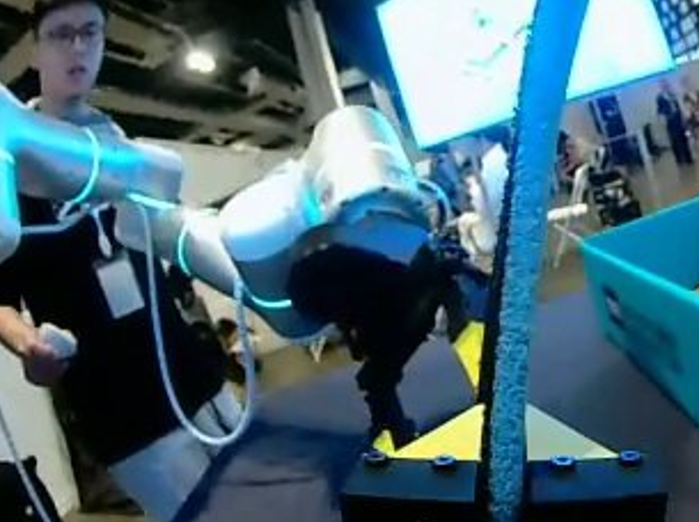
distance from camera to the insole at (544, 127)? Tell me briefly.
Measured from the camera, the insole at (544, 127) is 0.064 m away.
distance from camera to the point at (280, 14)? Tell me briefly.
Measured from the camera, the point at (280, 14) is 6.102 m away.
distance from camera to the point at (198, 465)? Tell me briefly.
Measured from the camera, the point at (198, 465) is 0.847 m away.
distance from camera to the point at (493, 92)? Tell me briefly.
Measured from the camera, the point at (493, 92) is 1.631 m away.
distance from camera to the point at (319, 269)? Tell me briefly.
Measured from the camera, the point at (319, 269) is 0.317 m away.
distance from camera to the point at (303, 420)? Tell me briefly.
Measured from the camera, the point at (303, 420) is 0.774 m away.
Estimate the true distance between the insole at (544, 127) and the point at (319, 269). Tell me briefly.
A string stretched from the insole at (544, 127) to the point at (319, 269) would measure 0.259 m.
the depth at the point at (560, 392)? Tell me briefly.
The depth of the point at (560, 392) is 0.519 m.
